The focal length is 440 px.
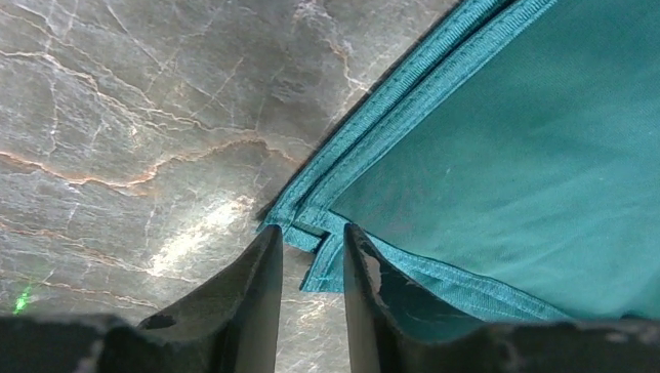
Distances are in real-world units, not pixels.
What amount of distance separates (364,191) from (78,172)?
0.295 feet

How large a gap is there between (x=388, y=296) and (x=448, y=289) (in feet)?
0.45

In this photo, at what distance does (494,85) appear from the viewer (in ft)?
0.42

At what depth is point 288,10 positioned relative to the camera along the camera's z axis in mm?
102

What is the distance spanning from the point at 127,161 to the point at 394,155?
8.1 cm

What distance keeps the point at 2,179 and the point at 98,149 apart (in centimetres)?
3.1

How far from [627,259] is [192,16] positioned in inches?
9.10

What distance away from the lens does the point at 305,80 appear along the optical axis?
0.12m

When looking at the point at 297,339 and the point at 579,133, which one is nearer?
the point at 579,133

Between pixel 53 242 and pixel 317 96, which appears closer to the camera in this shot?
pixel 317 96

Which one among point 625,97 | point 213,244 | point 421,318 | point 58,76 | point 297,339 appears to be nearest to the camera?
point 421,318

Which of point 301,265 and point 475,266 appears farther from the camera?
point 475,266

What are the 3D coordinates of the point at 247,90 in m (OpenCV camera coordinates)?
(-0.022, -0.025, 0.116)

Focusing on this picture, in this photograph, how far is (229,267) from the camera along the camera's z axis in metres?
0.10

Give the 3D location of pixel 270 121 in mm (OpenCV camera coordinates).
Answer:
(-17, -18, 125)

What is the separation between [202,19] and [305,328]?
0.17 metres

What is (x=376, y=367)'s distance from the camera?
7.0cm

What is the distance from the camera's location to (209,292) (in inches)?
3.52

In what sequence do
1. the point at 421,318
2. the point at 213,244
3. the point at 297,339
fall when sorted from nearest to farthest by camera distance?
the point at 421,318 → the point at 213,244 → the point at 297,339

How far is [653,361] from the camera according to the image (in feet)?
0.10

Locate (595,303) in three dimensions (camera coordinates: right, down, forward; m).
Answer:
(0.152, 0.067, 0.257)

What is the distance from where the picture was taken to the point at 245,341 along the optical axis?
0.07 meters

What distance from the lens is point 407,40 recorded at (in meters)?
0.11
